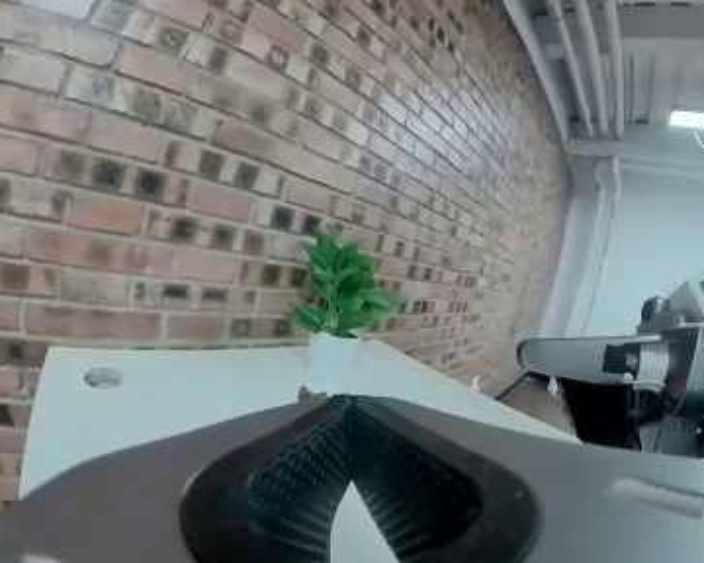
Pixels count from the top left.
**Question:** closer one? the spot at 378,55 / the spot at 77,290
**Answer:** The closer one is the spot at 77,290.

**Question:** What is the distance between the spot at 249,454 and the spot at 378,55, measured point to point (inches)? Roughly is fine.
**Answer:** Estimated: 33 in.

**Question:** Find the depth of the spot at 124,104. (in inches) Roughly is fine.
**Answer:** Roughly 13 in from the viewpoint.

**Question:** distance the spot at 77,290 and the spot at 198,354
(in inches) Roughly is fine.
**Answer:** About 10 in apart.

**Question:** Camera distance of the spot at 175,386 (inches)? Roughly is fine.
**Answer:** Depth: 16 in.

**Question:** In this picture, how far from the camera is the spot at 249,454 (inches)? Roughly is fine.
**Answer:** Its depth is about 3 in.

